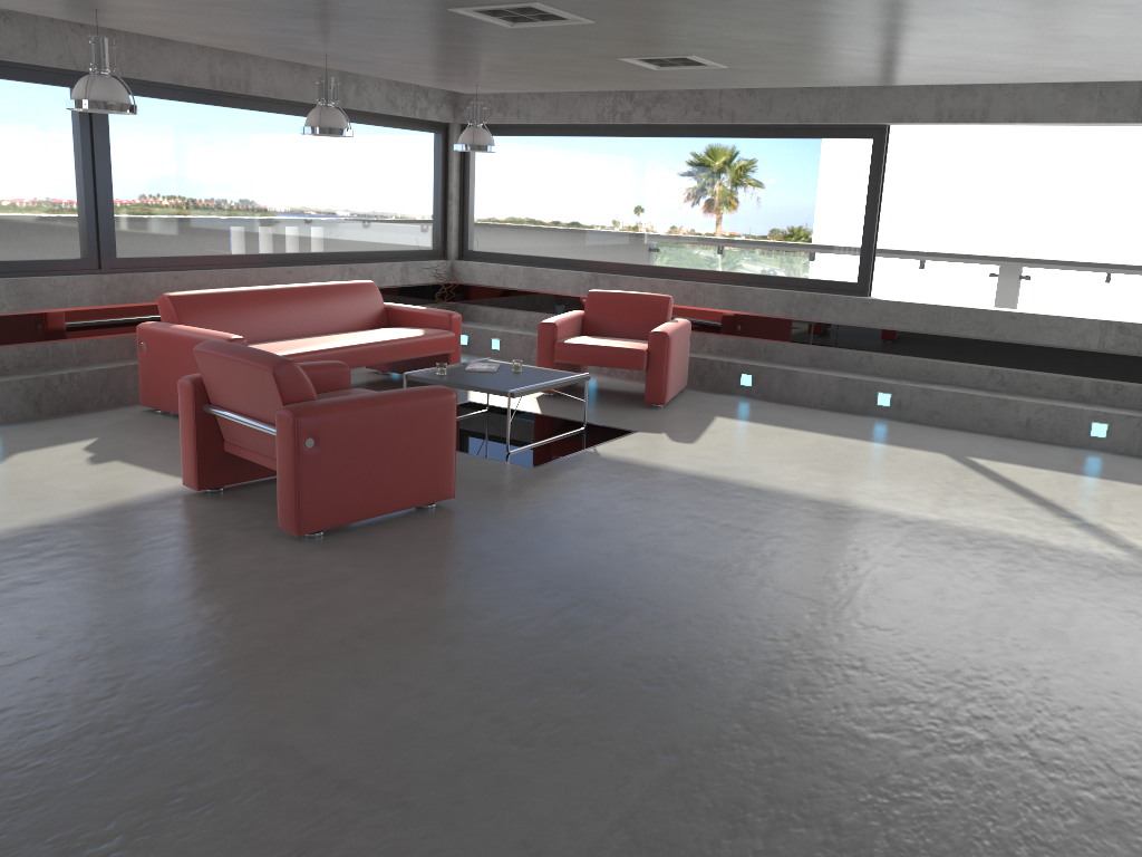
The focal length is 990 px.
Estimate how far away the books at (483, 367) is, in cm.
752.7
